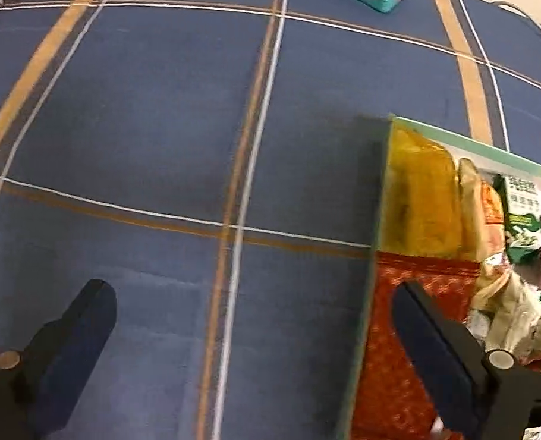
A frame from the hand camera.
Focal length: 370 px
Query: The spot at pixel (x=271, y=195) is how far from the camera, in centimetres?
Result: about 25.8 centimetres
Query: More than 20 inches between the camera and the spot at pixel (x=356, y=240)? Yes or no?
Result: no
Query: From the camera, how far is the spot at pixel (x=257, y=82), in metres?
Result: about 0.293 metres
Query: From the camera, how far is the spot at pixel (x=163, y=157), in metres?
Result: about 0.262 metres
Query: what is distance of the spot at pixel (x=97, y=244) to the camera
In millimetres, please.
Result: about 234 millimetres
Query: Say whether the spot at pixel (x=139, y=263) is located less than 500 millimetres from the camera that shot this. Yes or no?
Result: yes
